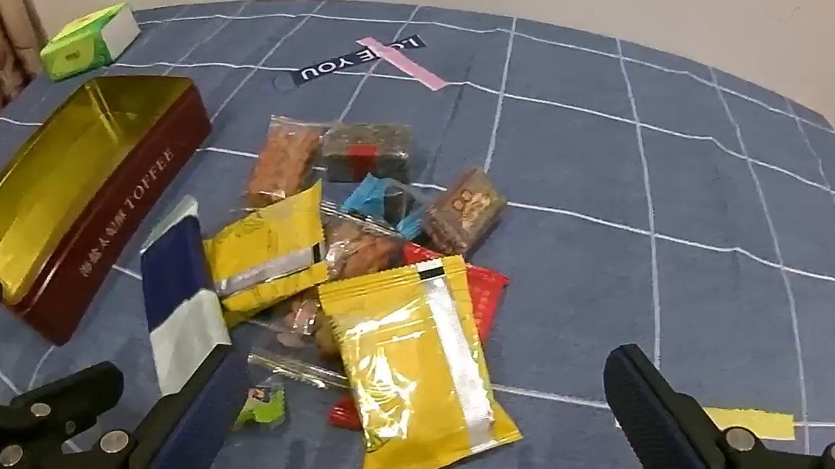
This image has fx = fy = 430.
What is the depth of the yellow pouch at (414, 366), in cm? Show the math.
Real size: about 6.1 cm
Edges: (351, 388), (480, 345)
Apparent size = sqrt((480 - 351)^2 + (388 - 345)^2) = 136 px
Depth = focal length * real size / apparent size = 430 * 6.1 / 136 = 19.3 cm
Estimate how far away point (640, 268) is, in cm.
25.4
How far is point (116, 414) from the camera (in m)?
0.187
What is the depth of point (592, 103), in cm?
36.1
